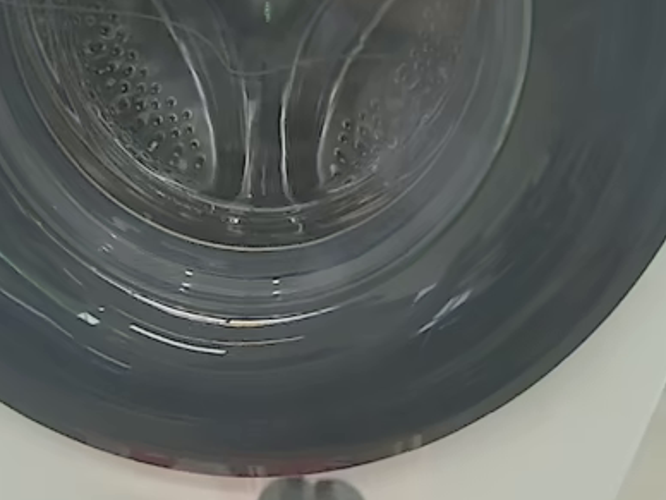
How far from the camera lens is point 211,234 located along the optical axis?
0.523m

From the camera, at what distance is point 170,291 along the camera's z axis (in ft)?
1.666

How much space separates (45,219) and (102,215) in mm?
33

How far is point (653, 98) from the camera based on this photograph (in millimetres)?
444

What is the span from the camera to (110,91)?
0.502 metres

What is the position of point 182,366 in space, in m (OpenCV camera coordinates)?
(-0.089, 0.069, 0.492)

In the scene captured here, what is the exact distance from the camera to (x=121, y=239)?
51.0cm

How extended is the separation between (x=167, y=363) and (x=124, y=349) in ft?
0.087

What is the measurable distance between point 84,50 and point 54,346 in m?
0.168

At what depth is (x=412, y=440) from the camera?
499mm

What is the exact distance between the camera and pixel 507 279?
1.560ft

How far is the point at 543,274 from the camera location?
472 mm

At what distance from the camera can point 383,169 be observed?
506 millimetres

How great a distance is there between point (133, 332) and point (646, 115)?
30.1 cm

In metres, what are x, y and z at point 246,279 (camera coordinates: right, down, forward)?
(-0.053, 0.018, 0.524)

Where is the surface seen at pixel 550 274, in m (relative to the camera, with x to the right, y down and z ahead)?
(0.119, 0.014, 0.471)

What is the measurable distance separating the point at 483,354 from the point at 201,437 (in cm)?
17.5
